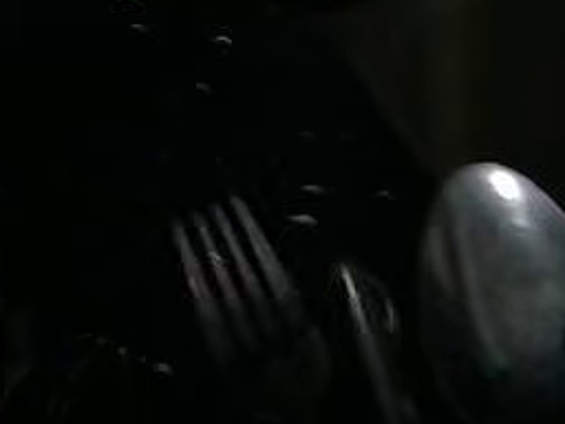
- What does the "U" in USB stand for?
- Universal
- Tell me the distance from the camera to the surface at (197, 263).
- 238 mm
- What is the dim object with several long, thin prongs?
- a fork
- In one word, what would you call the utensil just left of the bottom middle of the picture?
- Fork
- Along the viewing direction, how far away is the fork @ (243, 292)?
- 226 mm
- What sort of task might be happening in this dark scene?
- possibly handling cutlery
